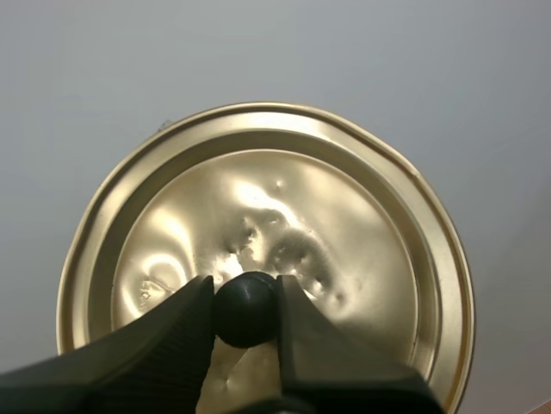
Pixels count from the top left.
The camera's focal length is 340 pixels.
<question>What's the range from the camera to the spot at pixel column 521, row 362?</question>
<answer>0.469 meters</answer>
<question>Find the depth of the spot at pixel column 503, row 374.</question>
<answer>0.470 meters</answer>
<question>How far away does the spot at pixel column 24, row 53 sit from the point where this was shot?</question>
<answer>0.358 meters</answer>
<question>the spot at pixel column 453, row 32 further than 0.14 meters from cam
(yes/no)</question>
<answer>Yes</answer>
